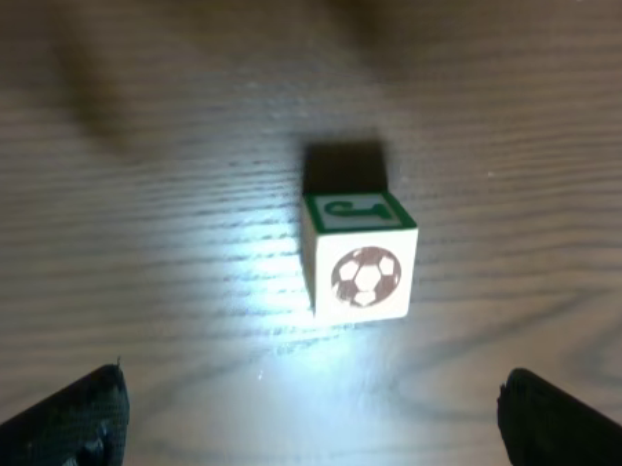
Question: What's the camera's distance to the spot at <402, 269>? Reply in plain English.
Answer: The camera sees the spot at <402, 269> at a depth of 0.131 m.

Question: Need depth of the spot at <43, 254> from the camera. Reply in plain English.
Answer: From the viewpoint of this photo, the spot at <43, 254> is 0.145 m away.

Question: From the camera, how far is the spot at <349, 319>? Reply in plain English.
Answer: The camera sees the spot at <349, 319> at a depth of 0.136 m.

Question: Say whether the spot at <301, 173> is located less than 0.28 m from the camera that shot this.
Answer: Yes.

